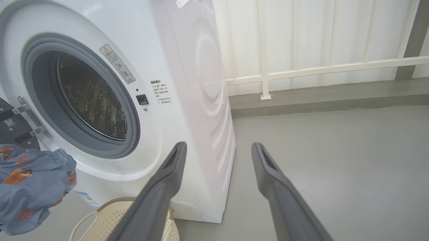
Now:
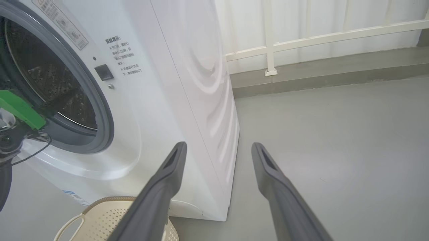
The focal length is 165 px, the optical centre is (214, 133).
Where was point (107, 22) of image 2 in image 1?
[154, 71]
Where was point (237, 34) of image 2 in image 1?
[237, 63]
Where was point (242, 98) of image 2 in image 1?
[239, 118]
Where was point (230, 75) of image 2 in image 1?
[229, 97]
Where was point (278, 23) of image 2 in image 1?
[273, 56]
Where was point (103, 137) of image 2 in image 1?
[128, 146]
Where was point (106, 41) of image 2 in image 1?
[151, 82]
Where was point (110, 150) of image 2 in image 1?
[130, 157]
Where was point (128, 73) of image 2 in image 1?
[162, 102]
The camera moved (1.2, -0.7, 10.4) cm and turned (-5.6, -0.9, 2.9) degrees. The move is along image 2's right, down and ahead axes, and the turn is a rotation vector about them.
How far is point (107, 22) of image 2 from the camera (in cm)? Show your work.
Same point in image 1: (154, 71)
Lens distortion: small
Without the rotation = (154, 71) rotated by (5.6, 0.9, -2.9) degrees = (151, 56)
Disparity in x = 151 − 107 = 44 px
Pixels from centre = 151 − 214 = -63 px
Depth = (focal length × move right − pixels from centre × move ahead) / disparity = (165 × 1.2 − (-63) × 10.4) / 44 = (198 − (-655.2)) / 44 = 853.2 / 44 = 19.4 cm
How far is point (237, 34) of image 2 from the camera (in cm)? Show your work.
Same point in image 1: (237, 63)
Lens distortion: small
Without the rotation = (237, 63) rotated by (5.6, 0.9, -2.9) degrees = (237, 42)
Disparity in y = 42 − 34 = 8 px, too small to triangulate
Depth by eye ≈ 100.6 cm
